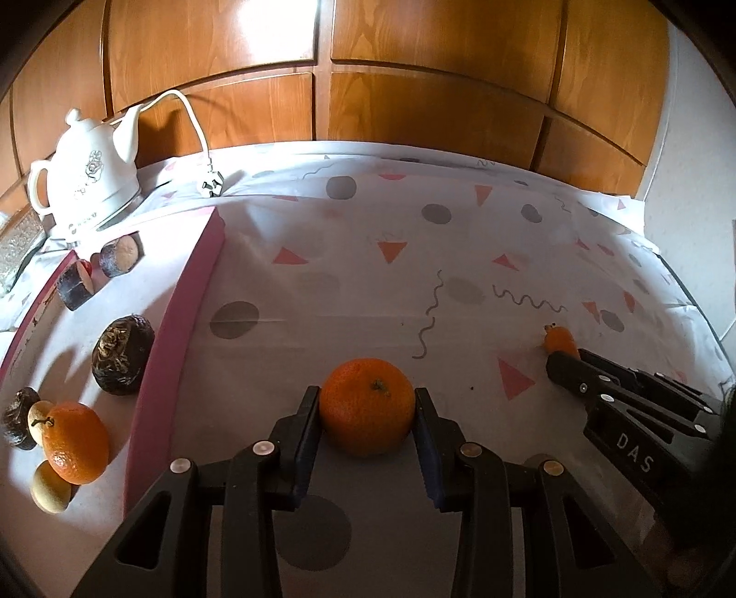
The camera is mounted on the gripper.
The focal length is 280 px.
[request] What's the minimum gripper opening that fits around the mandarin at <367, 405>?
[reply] roughly 3.5 cm
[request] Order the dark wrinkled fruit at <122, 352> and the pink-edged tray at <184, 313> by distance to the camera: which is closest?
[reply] the dark wrinkled fruit
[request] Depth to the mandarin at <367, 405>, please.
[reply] roughly 9.3 cm
